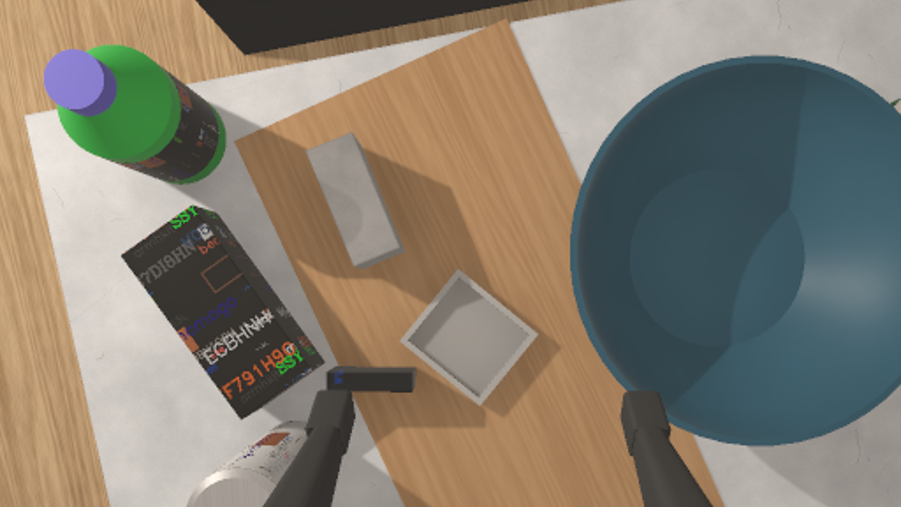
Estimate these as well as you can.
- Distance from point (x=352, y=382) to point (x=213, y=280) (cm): 11
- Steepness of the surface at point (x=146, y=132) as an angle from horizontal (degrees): 54
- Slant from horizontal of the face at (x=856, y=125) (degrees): 62
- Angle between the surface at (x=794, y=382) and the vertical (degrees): 39
